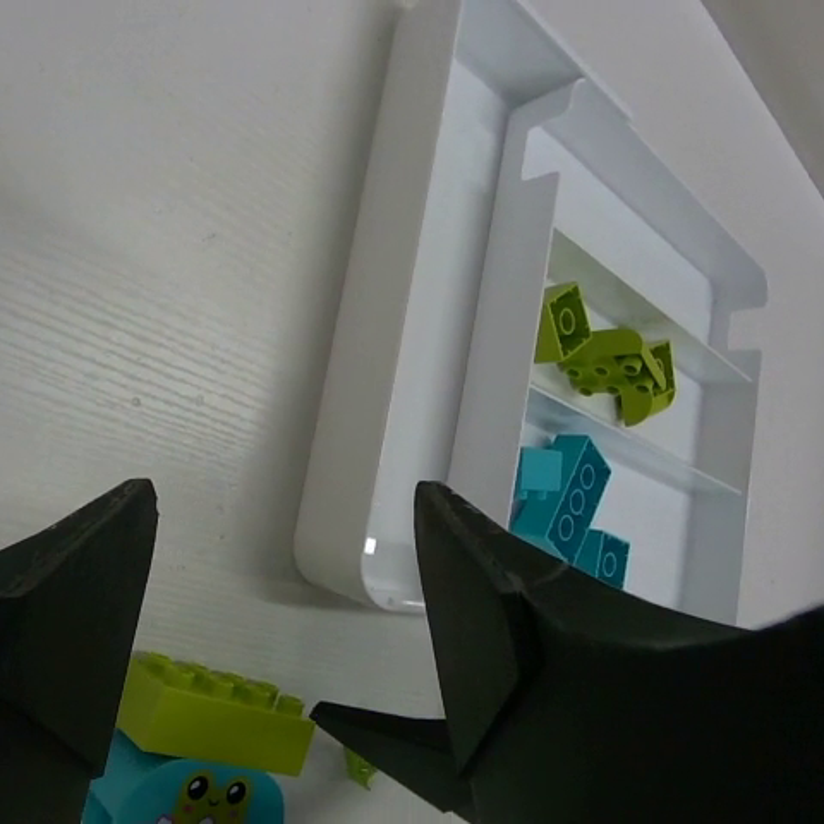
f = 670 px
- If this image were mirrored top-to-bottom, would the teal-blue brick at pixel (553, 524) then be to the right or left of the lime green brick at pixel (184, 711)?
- Right
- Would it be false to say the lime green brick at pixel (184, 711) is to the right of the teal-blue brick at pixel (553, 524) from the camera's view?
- Yes
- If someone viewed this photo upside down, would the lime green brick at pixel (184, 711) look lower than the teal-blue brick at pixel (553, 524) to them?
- No
